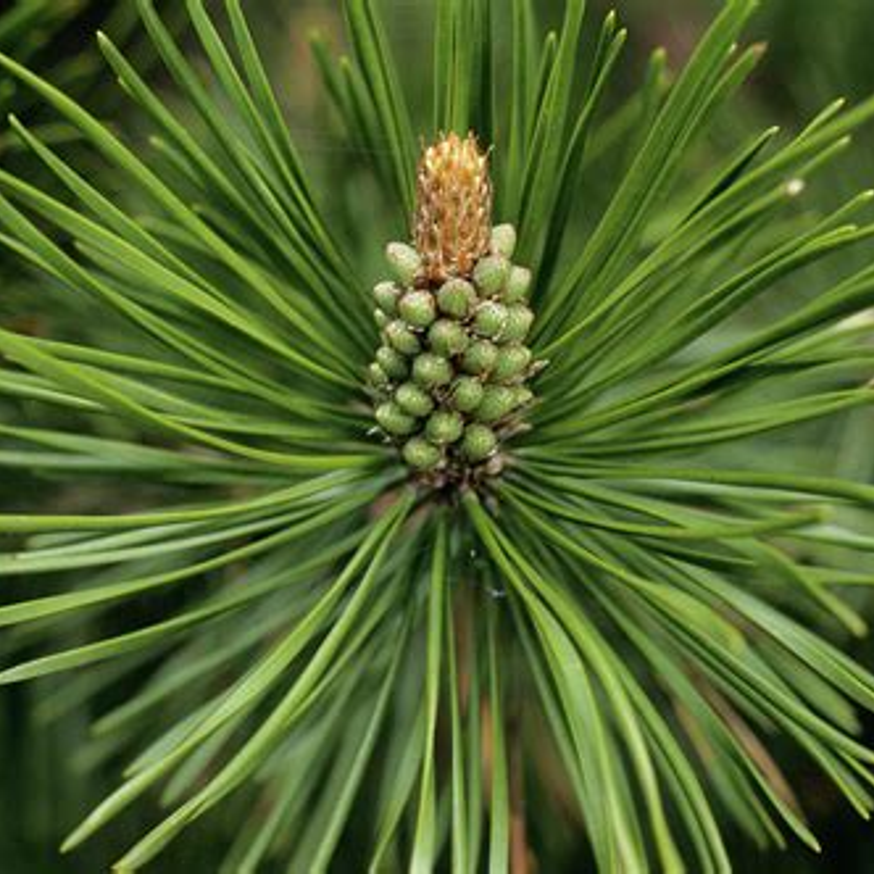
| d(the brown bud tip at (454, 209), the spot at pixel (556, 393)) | 3.7 cm |
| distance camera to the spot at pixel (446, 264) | 27.2 cm |
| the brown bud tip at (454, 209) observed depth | 26.7 cm |
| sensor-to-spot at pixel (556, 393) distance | 29.1 cm |
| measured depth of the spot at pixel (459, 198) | 26.7 cm |
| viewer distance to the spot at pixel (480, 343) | 27.3 cm |
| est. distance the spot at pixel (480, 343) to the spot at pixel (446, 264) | 1.2 cm |
